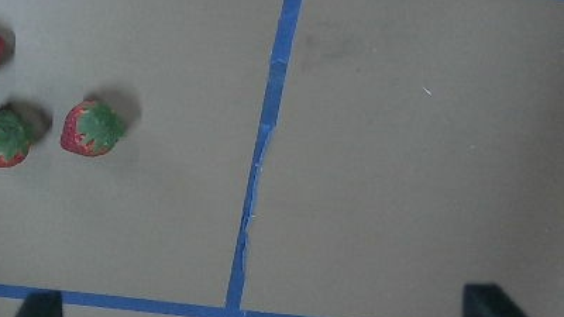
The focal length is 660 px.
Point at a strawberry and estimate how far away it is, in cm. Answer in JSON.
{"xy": [92, 127], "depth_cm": 35.1}
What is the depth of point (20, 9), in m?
0.358
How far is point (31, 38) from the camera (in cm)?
36.4
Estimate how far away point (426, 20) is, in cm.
36.4
